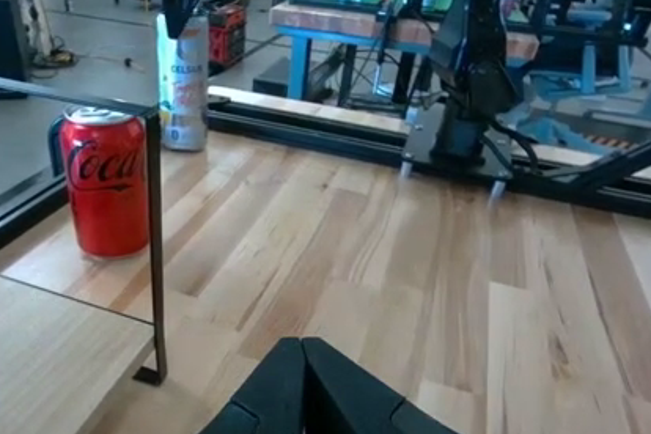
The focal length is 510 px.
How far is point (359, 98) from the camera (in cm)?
285.8
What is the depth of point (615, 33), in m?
1.537
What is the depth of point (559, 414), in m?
0.335
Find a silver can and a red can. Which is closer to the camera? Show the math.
Silver can: pixel (181, 51), depth ≈ 55.0 cm
Red can: pixel (101, 136), depth ≈ 38.3 cm
Compare the depths: 38.3 < 55.0
Closer to the camera: red can
